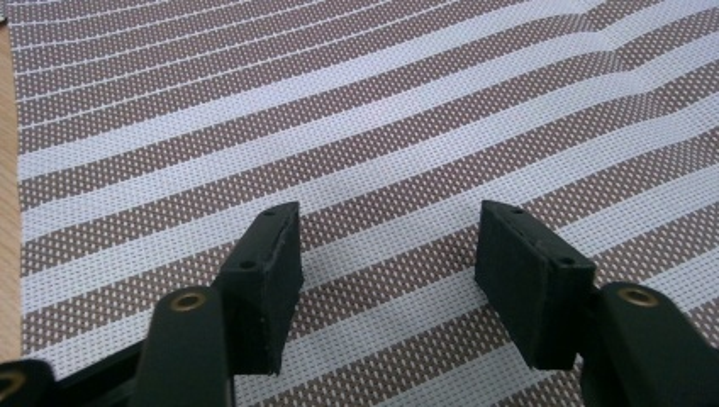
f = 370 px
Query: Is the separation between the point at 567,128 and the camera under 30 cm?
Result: Yes.
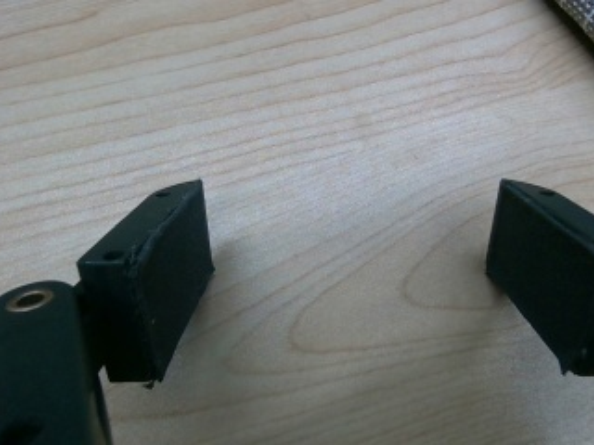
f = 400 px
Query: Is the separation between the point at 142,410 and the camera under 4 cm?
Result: No.
